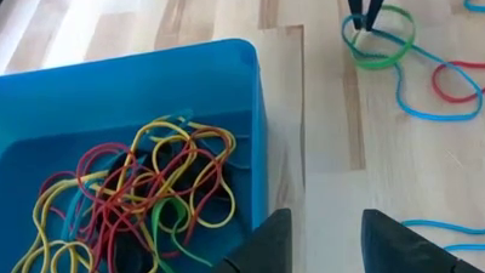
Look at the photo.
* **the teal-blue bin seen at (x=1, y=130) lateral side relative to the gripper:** left
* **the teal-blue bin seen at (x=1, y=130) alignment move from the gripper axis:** 25.6 cm to the left; 3.5 cm down
